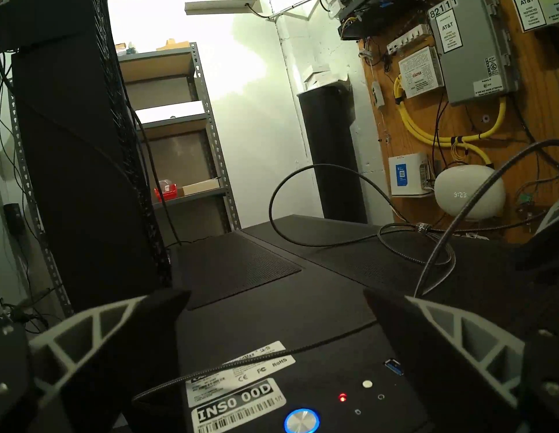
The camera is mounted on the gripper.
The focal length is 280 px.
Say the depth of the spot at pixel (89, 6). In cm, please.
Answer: 35.6cm
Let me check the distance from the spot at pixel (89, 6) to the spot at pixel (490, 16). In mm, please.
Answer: 1049mm
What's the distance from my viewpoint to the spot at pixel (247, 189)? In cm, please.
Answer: 178.0cm
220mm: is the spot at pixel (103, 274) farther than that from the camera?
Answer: yes
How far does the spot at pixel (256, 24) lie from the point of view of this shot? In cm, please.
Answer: 175.4cm
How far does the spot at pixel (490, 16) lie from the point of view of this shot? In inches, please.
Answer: 27.9in
